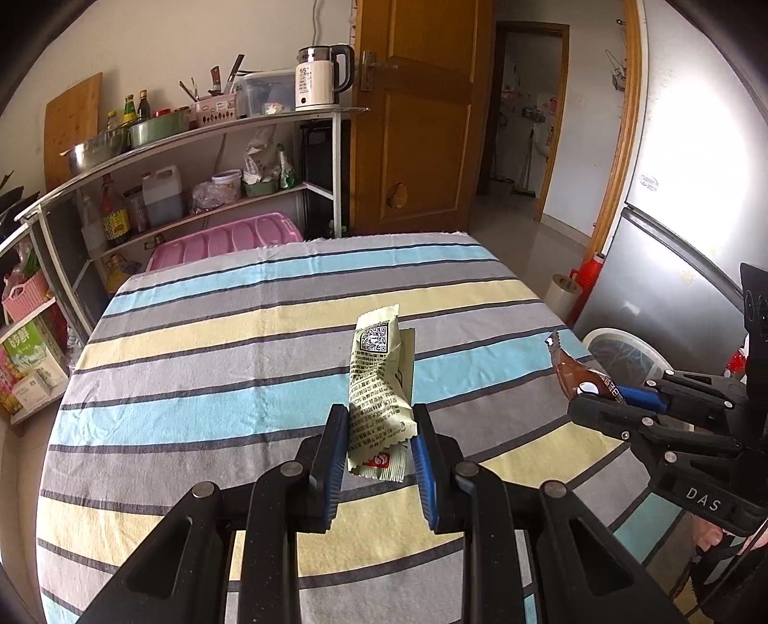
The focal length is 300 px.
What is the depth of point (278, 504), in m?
0.063
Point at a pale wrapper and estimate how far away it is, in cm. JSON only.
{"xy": [382, 423], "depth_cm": 11.0}
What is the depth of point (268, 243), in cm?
82.5
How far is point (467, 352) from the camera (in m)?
0.260
